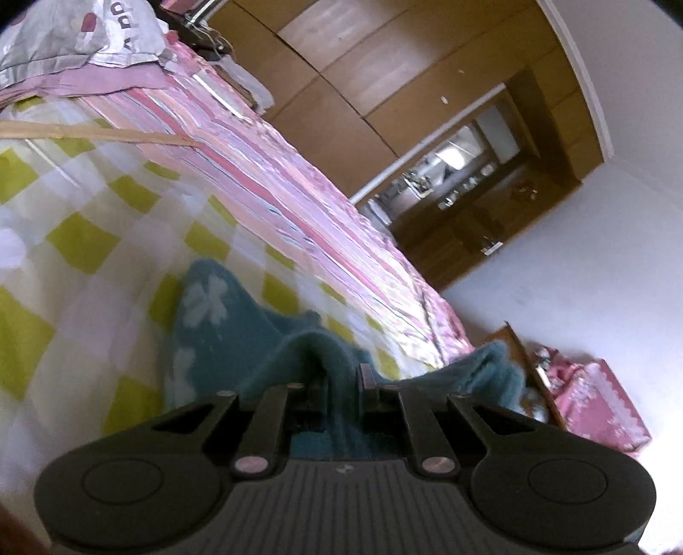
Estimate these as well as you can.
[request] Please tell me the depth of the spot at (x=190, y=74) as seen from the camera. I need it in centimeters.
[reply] 62.7 cm
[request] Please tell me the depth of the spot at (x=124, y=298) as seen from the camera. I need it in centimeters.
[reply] 19.4 cm
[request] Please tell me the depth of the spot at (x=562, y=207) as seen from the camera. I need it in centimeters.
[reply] 221.1 cm
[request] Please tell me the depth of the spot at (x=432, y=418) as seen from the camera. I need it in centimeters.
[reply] 8.0 cm
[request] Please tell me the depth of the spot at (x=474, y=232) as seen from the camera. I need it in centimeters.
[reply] 267.0 cm
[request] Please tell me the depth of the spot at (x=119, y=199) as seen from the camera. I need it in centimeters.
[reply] 24.5 cm
